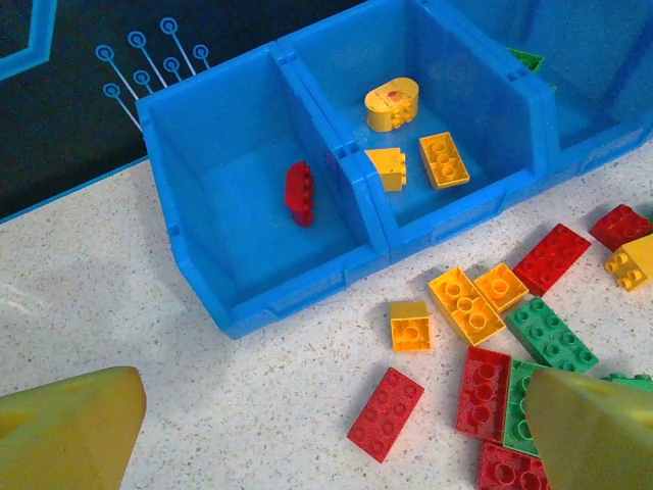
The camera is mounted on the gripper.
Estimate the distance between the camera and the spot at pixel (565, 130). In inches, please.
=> 16.4 inches
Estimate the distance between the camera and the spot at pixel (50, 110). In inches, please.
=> 17.3 inches
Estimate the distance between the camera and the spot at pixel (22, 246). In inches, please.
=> 18.6 inches
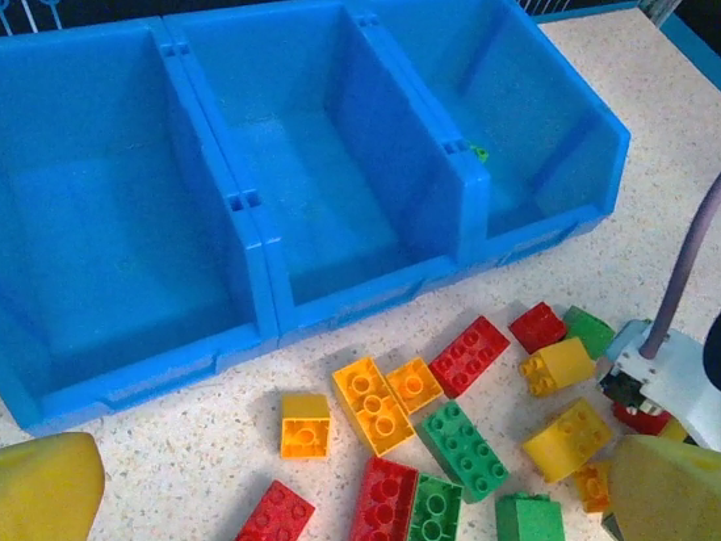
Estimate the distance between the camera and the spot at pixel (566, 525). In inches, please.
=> 14.2 inches
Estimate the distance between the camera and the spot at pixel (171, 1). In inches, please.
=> 17.3 inches
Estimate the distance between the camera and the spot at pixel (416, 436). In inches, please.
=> 14.5 inches
